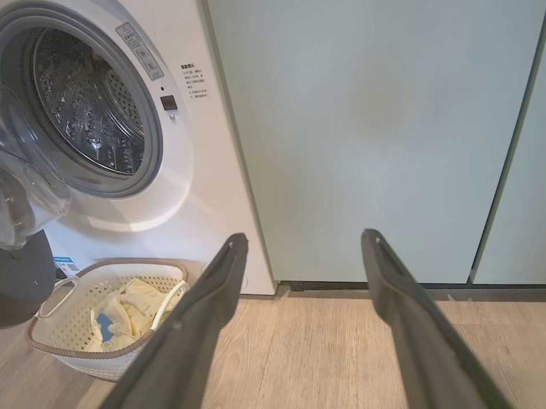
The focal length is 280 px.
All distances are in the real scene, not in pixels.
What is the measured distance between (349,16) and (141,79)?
324mm

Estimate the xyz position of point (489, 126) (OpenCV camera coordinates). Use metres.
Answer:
(0.310, -0.112, 0.361)

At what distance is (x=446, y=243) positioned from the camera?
48.8 cm

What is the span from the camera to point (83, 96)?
55.4cm

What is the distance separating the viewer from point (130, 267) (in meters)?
0.690

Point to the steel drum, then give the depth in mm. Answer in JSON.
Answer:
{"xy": [91, 96], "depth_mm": 548}

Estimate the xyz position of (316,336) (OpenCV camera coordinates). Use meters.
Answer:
(0.093, 0.286, 0.590)

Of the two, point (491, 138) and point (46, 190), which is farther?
point (46, 190)

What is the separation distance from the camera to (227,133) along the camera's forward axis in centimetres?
45.0

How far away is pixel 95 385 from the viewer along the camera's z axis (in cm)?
59.2

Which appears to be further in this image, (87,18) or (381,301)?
(87,18)

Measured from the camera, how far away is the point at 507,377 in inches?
17.50

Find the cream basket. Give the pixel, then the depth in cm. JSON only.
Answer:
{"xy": [70, 324], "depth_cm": 64.2}

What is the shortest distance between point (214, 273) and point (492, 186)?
19.50 inches

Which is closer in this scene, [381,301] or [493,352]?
[381,301]

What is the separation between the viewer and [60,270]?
83.5 centimetres

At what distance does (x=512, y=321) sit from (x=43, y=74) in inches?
41.93

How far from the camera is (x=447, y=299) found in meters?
0.604

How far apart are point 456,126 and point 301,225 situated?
304mm
